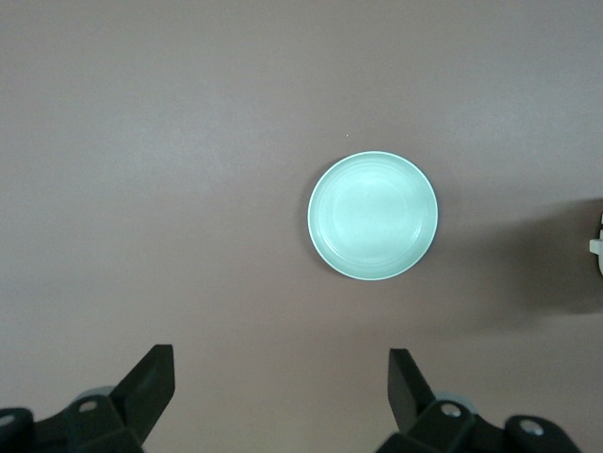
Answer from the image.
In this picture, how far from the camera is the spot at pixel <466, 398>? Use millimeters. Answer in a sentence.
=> From where the picture was taken, the spot at pixel <466, 398> is about 597 mm away.
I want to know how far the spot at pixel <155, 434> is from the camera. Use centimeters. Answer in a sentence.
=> The range from the camera to the spot at pixel <155, 434> is 62.2 cm.
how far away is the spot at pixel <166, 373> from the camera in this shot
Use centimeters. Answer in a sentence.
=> The distance between the lens and the spot at pixel <166, 373> is 13.4 cm.
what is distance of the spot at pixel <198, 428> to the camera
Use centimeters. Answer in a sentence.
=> In camera coordinates, the spot at pixel <198, 428> has a depth of 59.6 cm.
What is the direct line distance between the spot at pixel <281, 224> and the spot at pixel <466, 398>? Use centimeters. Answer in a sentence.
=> The direct distance between the spot at pixel <281, 224> and the spot at pixel <466, 398> works out to 41.8 cm.
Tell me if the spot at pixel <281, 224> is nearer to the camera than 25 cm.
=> no
